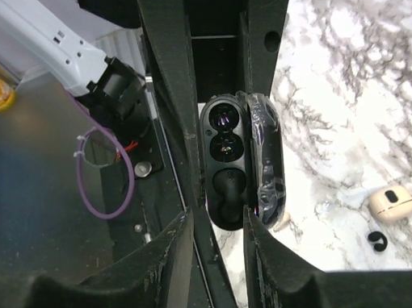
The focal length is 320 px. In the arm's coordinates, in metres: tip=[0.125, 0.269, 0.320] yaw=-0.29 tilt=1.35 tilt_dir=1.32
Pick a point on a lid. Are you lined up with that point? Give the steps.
Lid: pixel (265, 161)
Spot straight below the gripper: (222, 223)
Offset right in the image ≈ 0.025 m
Offset up in the image ≈ 0.018 m
Image right, in the arm's axes = (cos(yaw), sin(yaw)) = (cos(-0.29), sin(-0.29)) = (0.958, -0.286)
Image up, in the arm's axes = (-sin(yaw), cos(yaw)) = (0.286, 0.958)
Move = offset right * image right + offset up * image up = 0.025 * (0.958, -0.286) + 0.018 * (0.286, 0.958) = (0.029, 0.010) m
New position = tip + move = (0.125, 0.269) + (0.029, 0.010) = (0.154, 0.279) m
Distance to move = sqrt(0.029^2 + 0.010^2) = 0.031 m
Lined up (within 0.02 m)? 0.031 >= 0.02, so no
